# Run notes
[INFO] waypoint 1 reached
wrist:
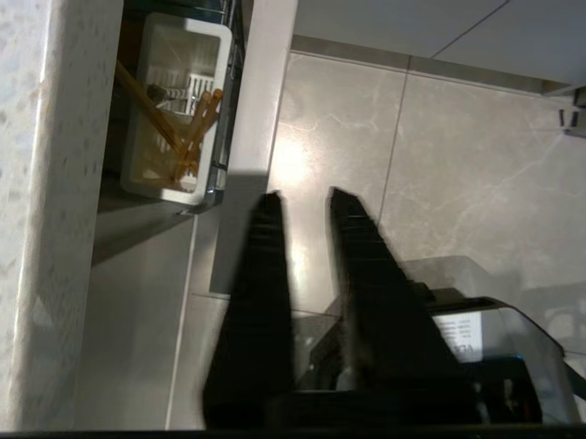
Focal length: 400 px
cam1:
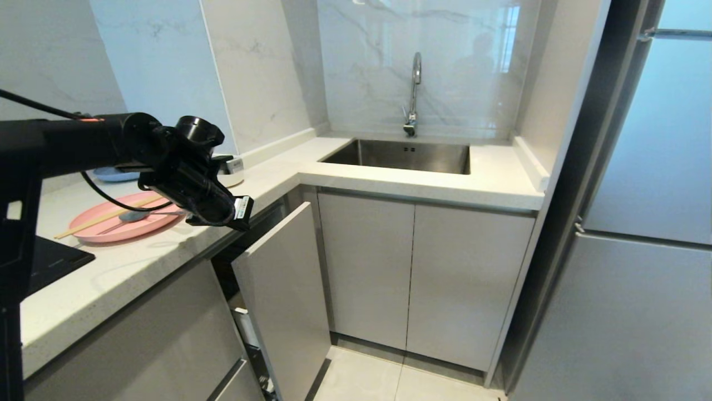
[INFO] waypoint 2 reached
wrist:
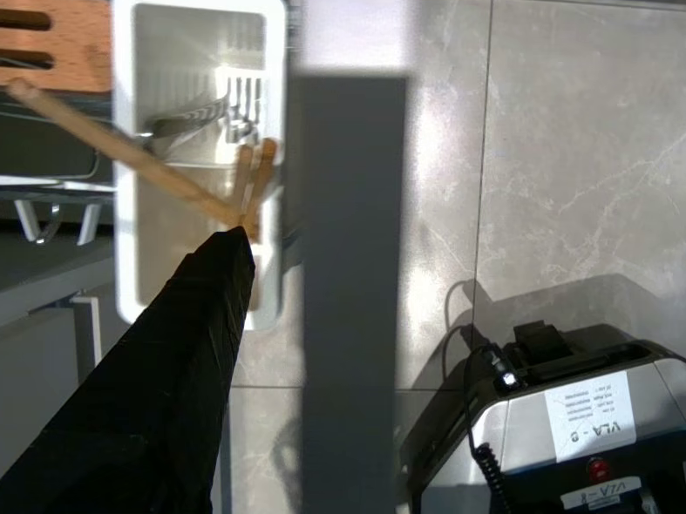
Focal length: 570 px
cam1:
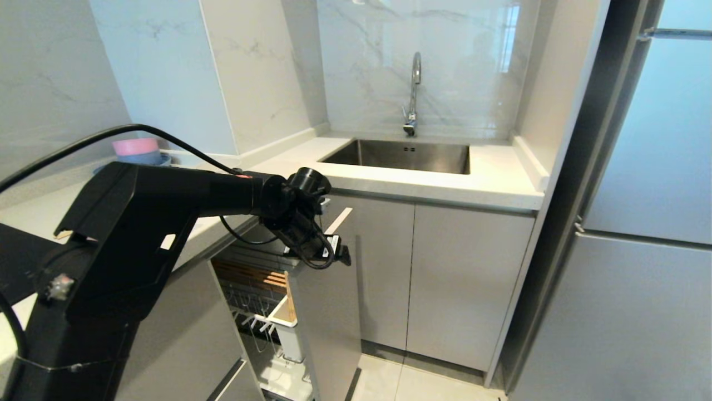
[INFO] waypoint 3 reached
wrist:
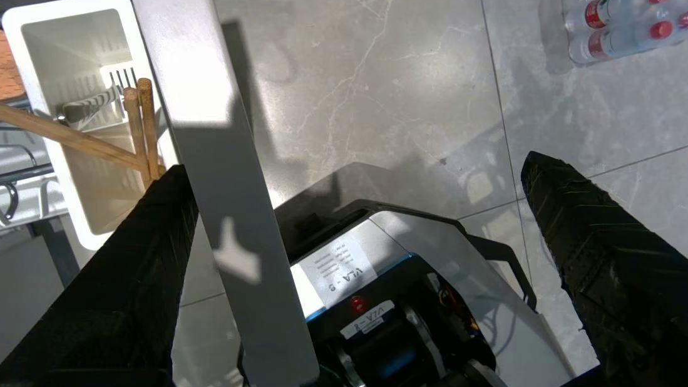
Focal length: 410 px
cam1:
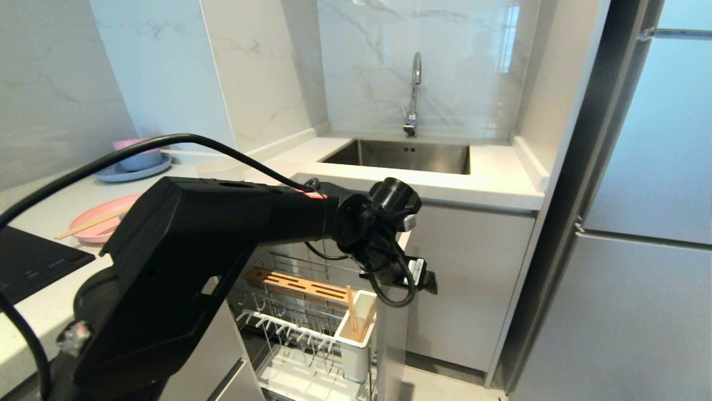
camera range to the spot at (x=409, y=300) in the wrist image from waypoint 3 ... 0.75 meters
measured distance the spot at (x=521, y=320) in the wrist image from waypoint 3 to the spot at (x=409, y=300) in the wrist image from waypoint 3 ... 0.20 meters
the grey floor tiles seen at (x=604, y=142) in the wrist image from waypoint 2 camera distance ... 0.80 meters
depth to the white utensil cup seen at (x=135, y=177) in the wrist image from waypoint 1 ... 0.36 meters
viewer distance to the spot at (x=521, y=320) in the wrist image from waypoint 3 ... 0.75 meters
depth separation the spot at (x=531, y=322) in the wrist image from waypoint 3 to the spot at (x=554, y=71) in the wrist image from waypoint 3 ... 0.20 meters
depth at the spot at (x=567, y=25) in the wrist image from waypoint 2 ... 0.78 meters
